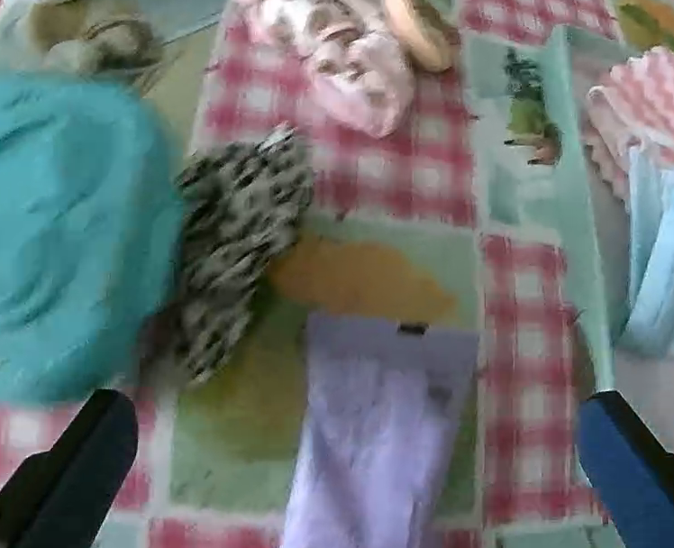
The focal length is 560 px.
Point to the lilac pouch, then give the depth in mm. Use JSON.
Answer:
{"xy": [375, 461], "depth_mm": 177}

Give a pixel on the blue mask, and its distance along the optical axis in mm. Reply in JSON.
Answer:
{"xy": [672, 245], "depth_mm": 199}

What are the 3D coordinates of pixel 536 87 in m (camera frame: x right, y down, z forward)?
(0.109, -0.101, 0.276)

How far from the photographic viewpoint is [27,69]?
0.211 metres

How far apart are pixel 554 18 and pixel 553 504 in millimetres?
279

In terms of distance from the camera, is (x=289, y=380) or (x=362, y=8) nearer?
(x=289, y=380)

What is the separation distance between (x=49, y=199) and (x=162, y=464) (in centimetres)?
10.6

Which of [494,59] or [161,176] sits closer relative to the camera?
[161,176]

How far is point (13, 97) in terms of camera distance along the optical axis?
0.372ft

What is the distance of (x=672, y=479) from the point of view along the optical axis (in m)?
0.074

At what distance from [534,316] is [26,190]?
19.7 centimetres

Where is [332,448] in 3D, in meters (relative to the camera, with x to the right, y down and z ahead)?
(-0.002, 0.058, 0.178)

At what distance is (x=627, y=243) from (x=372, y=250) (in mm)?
135

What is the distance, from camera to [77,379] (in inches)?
4.09

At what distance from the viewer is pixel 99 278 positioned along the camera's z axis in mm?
108

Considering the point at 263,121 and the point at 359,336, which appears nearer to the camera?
the point at 359,336

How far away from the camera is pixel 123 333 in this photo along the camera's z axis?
0.362ft

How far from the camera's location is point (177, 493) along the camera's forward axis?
0.174 metres

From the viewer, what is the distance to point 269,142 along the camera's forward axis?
175 millimetres
